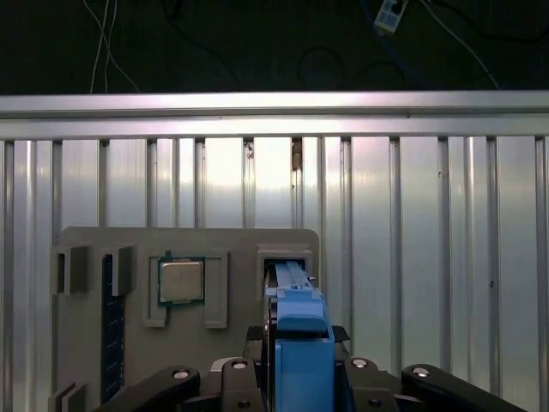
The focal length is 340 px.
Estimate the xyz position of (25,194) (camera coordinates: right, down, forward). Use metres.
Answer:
(-0.207, -0.013, 0.282)

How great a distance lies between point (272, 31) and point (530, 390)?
3.747 feet

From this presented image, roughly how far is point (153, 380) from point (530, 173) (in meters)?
0.317

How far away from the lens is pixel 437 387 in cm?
10.0

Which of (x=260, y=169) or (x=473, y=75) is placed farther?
(x=473, y=75)

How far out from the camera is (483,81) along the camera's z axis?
1123mm

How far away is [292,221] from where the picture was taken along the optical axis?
0.915ft

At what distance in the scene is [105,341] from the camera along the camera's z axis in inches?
9.65

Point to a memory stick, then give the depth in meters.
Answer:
(108, 326), 0.250 meters

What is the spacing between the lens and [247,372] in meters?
0.105

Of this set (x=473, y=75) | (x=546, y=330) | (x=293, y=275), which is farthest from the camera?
(x=473, y=75)

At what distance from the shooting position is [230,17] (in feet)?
3.687

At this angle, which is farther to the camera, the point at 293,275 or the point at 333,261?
the point at 333,261

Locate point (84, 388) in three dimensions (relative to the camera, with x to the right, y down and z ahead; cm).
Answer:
(-14.9, 14.2, 26.7)

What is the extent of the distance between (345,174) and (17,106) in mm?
279

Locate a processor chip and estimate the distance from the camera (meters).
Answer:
[180, 280], 0.261 meters

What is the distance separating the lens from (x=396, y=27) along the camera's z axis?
1.120 metres

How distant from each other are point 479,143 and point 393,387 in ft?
0.804

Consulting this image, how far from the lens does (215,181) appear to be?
0.922 feet

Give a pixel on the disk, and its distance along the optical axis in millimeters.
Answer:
(300, 338), 122 millimeters
